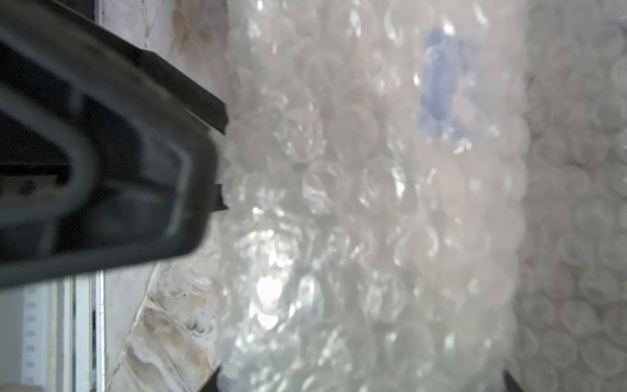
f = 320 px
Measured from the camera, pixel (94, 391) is 26.3 cm away.
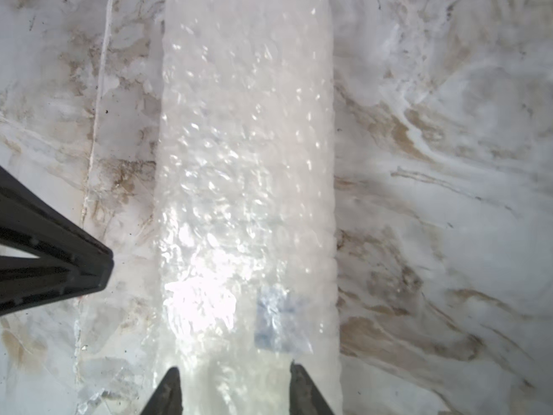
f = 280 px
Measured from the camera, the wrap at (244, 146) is 13.0 cm away.
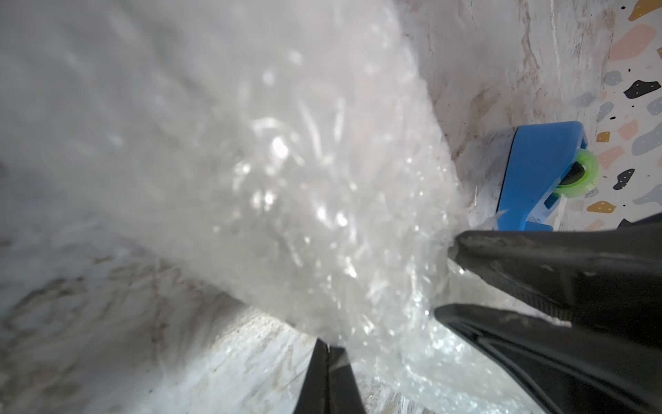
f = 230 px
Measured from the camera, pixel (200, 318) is 9.9 cm away.
